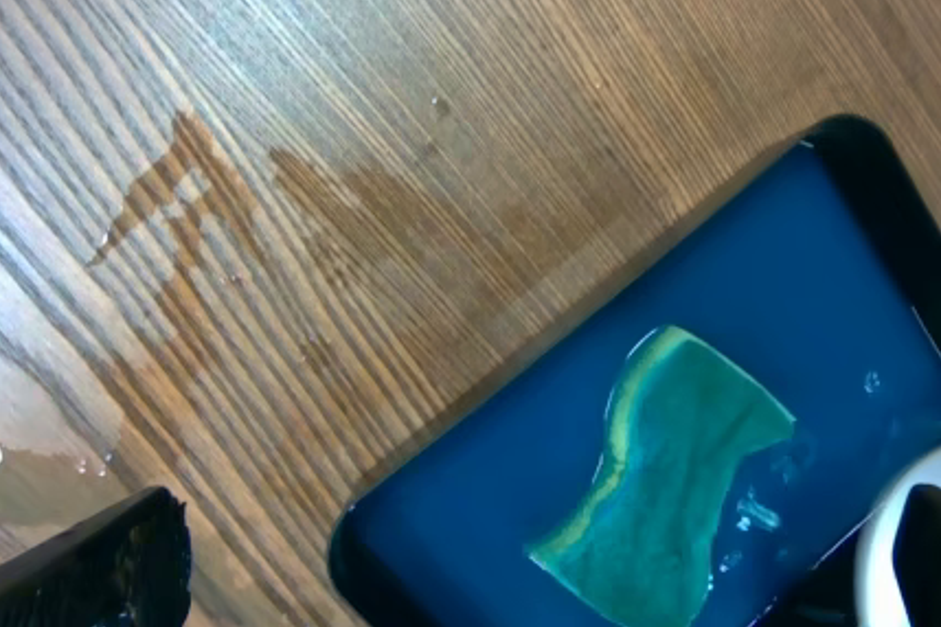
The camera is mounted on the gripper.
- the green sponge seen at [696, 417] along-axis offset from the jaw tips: 15.8 cm
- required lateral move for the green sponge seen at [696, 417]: Right
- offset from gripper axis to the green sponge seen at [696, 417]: 6.1 cm to the right; 10.3 cm down
